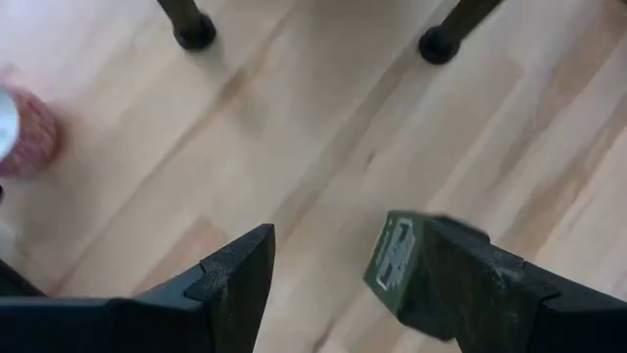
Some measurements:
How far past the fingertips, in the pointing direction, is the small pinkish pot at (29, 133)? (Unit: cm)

Around 9.7 cm forward.

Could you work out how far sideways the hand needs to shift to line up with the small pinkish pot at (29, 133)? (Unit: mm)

Roughly 189 mm to the left.

